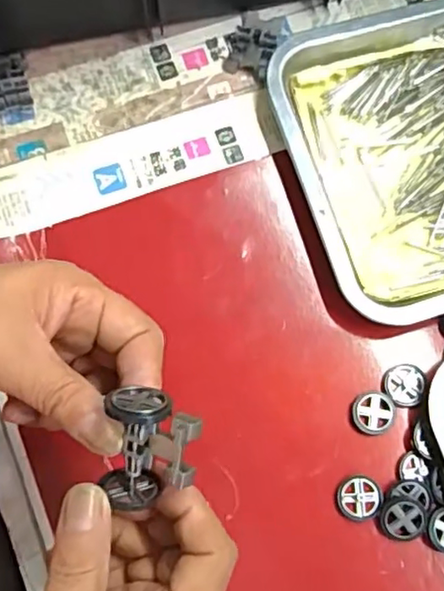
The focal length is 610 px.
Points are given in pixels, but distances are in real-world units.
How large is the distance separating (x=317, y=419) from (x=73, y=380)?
0.177 m

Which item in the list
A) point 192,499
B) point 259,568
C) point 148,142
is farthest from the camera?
point 148,142

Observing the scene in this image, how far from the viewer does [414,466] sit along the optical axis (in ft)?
1.193

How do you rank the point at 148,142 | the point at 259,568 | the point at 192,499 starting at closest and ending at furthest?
the point at 192,499
the point at 259,568
the point at 148,142

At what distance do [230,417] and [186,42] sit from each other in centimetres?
27.0

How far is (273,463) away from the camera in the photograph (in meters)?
0.367

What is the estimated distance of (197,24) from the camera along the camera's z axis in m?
0.468

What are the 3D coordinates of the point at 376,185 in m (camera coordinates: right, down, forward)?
(0.107, -0.072, 0.431)

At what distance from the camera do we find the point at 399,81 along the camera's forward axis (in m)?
0.448

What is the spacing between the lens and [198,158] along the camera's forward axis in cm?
43.4

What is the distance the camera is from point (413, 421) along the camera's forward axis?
0.374 meters

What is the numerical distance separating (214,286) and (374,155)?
146mm

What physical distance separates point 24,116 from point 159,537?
11.95 inches

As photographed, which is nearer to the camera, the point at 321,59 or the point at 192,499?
the point at 192,499

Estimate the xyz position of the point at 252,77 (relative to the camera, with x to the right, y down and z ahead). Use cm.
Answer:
(2.3, -14.9, 45.7)

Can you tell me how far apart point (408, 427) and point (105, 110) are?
0.974ft

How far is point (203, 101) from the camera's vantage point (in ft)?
1.476

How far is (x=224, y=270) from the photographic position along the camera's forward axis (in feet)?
1.332

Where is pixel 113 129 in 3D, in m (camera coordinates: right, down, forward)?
(-0.073, -0.109, 0.441)

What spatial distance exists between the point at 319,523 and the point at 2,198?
0.963ft

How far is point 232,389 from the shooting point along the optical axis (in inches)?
15.13

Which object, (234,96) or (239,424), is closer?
(239,424)
